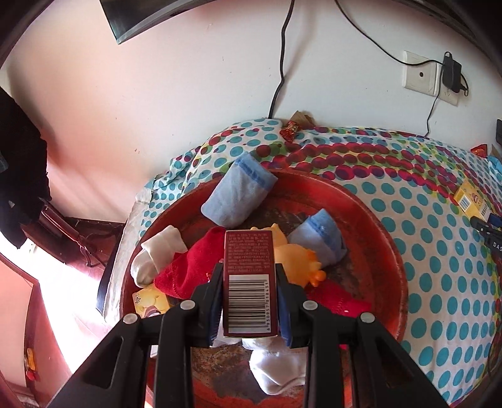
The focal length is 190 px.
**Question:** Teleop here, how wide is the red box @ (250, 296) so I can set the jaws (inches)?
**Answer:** approximately 1.1 in

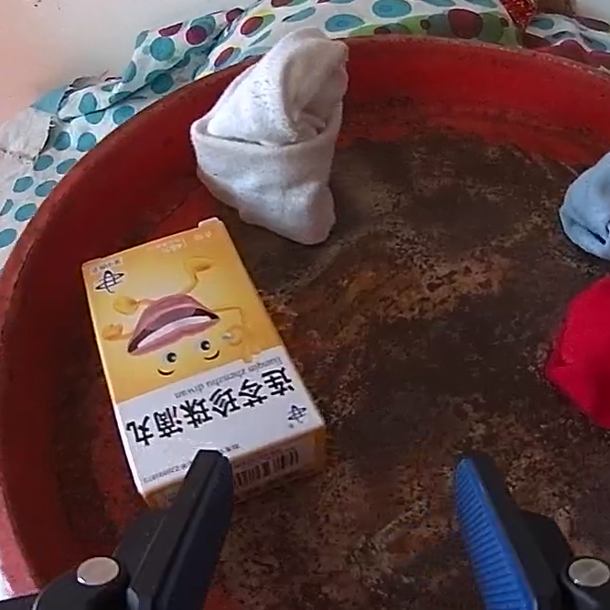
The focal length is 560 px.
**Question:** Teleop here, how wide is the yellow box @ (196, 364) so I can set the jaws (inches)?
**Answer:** approximately 2.0 in

